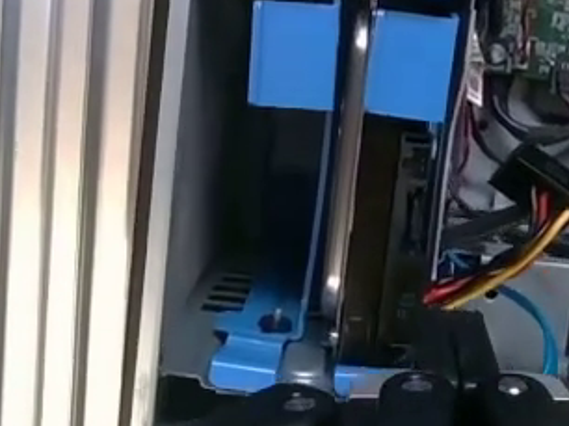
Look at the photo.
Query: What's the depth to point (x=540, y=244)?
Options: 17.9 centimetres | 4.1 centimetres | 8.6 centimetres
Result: 17.9 centimetres
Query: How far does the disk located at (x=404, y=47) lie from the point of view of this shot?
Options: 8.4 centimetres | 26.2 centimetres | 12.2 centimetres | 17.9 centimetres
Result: 17.9 centimetres
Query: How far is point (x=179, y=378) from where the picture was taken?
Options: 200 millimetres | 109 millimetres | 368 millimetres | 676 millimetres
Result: 200 millimetres
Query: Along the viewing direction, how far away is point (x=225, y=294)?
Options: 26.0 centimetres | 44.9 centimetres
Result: 26.0 centimetres
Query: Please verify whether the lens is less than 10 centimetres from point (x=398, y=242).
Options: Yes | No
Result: No
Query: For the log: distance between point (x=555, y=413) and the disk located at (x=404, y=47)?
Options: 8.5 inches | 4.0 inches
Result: 4.0 inches
